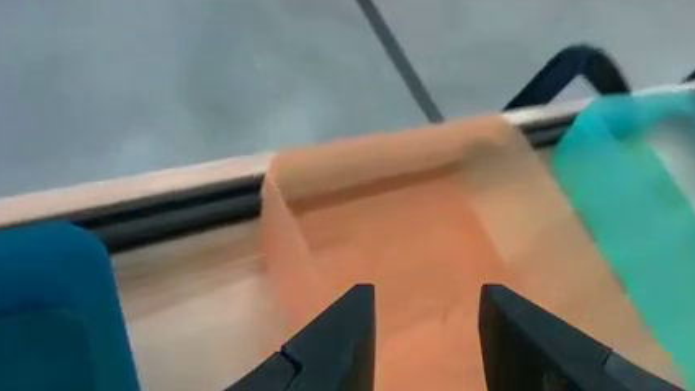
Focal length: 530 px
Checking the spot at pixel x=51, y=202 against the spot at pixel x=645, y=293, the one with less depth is the spot at pixel x=51, y=202.
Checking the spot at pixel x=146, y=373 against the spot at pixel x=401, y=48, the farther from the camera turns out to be the spot at pixel x=401, y=48.
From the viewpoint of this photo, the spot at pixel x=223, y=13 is 167 cm away.
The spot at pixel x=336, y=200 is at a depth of 35 cm.
